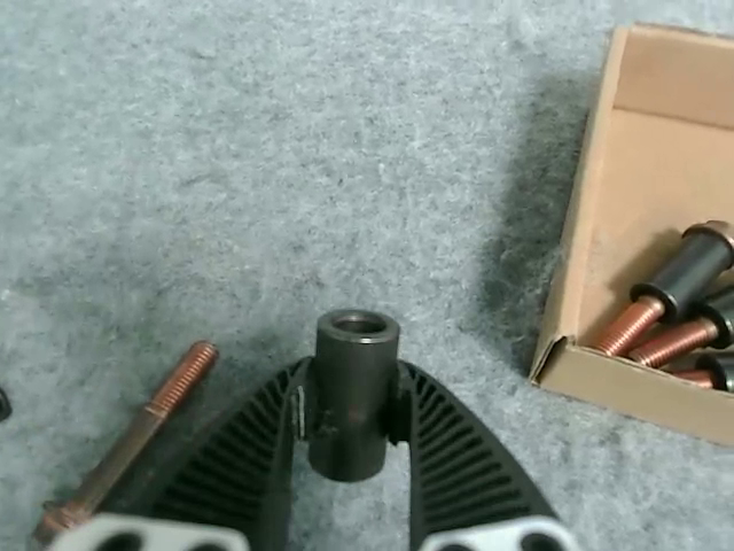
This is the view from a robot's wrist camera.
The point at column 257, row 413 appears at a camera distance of 0.104 m.
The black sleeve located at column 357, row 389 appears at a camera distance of 0.118 m.
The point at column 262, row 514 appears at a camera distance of 0.080 m.
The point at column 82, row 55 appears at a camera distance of 0.273 m.
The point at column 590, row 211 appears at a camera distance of 0.160 m.
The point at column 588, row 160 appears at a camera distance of 0.173 m.
